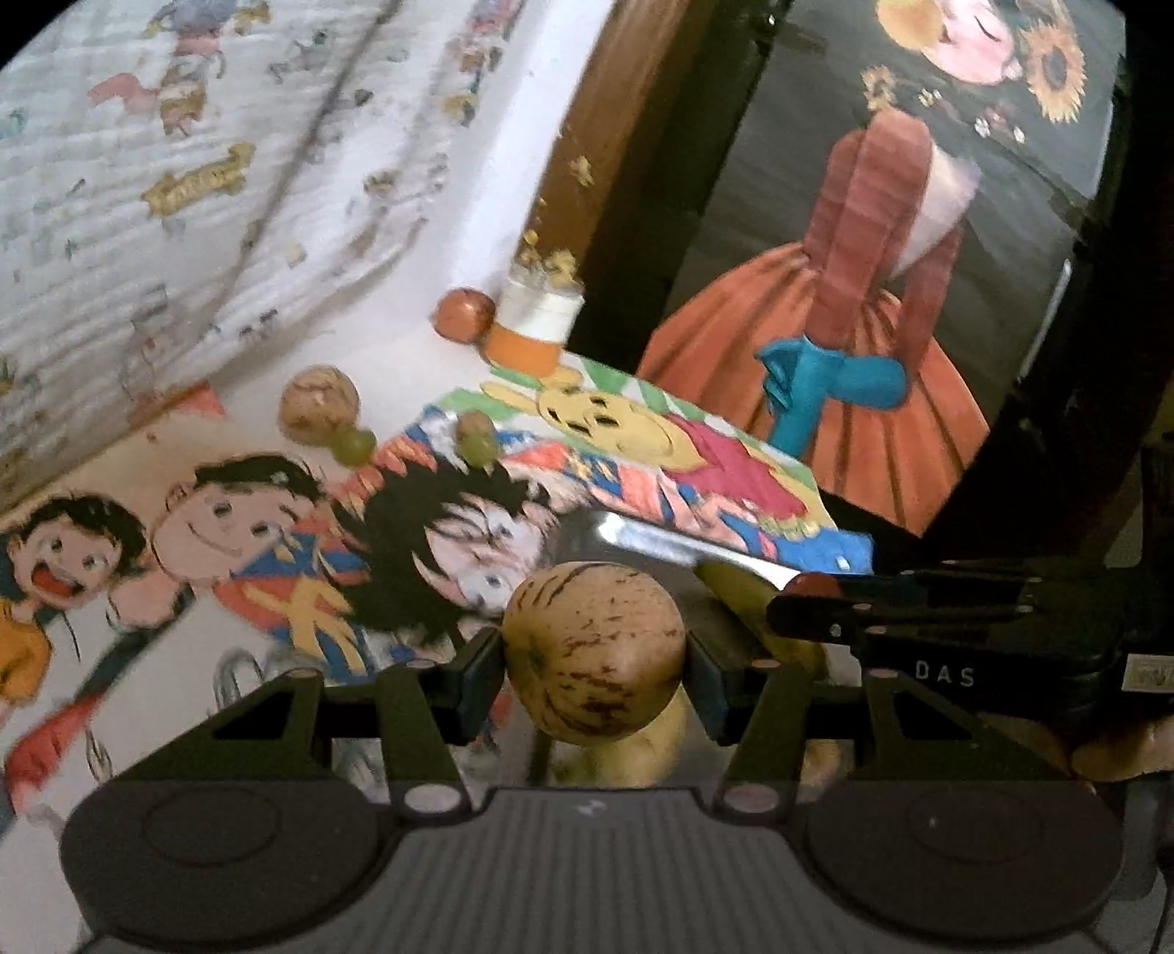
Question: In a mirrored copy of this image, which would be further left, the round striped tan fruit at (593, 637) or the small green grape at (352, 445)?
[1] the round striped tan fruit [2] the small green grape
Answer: [1]

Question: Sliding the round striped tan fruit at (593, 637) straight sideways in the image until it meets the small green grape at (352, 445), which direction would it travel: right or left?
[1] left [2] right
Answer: [1]

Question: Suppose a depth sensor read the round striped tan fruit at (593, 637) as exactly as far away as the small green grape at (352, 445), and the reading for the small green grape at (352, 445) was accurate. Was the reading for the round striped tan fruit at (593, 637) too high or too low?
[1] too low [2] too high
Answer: [2]

